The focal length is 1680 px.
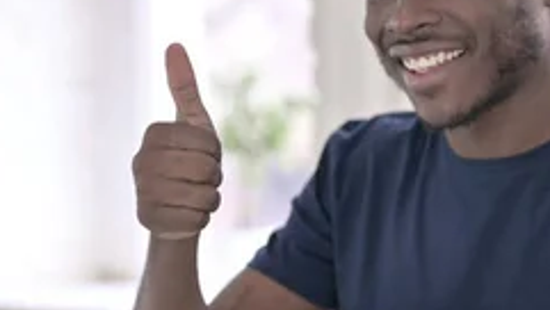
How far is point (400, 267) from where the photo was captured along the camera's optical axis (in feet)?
5.53

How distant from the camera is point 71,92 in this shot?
330 cm

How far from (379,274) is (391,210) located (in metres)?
0.07

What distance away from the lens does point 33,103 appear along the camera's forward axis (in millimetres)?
3266

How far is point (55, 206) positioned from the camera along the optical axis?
3.30 metres

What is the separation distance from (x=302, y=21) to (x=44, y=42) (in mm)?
591

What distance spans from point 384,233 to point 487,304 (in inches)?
6.6

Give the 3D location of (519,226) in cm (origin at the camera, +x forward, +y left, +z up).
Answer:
(160, -23, -7)

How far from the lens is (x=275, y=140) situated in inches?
116

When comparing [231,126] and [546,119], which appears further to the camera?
[231,126]

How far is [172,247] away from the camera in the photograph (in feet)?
5.54

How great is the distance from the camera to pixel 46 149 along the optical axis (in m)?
3.28

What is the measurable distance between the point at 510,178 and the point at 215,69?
58.0 inches

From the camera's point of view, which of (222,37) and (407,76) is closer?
(407,76)

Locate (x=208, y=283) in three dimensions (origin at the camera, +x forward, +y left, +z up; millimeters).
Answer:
(2802, 110, -215)

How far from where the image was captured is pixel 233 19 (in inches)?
119

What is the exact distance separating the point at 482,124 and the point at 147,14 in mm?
1673

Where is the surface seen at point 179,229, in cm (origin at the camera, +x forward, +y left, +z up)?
(159, 9, -7)

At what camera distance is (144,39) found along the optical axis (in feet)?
10.6
